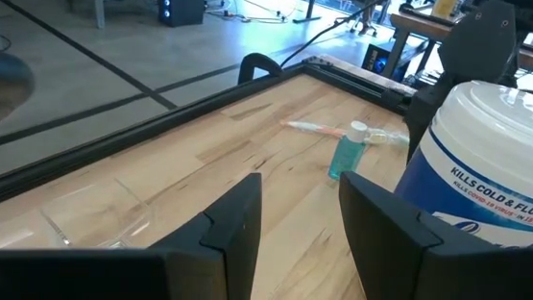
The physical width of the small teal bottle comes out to 3 centimeters.
